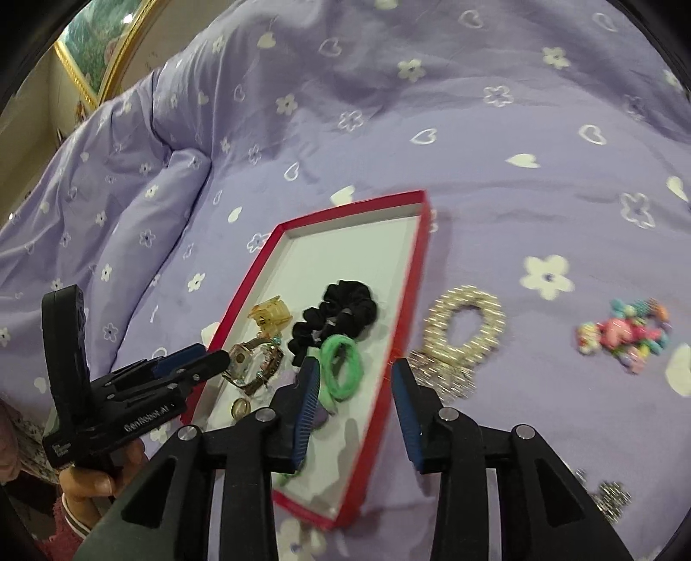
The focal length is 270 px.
Q: Camera-wise, the purple bedspread @ (x=475, y=130) or the spot at pixel (x=304, y=495), which is closer?
A: the spot at pixel (x=304, y=495)
Q: How far is the spot at pixel (x=250, y=322) away from the purple bedspread @ (x=475, y=130)? A rough figure will do.
A: approximately 0.37m
Q: What's the difference between how far the spot at pixel (x=154, y=198) is and how far the spot at pixel (x=222, y=247) is from the camera? A rough figure will do.
A: approximately 0.08m
Q: Hey, which is nearer the camera, the spot at pixel (x=250, y=322) or the spot at pixel (x=239, y=256)?
A: the spot at pixel (x=250, y=322)
Q: how about the spot at pixel (x=310, y=189), is it farther than 0.8m from the camera
Reply YES or NO.
A: NO
Q: For the log: distance between the spot at pixel (x=310, y=189) and the spot at pixel (x=222, y=247)? A rough figure will do.
A: approximately 0.19m
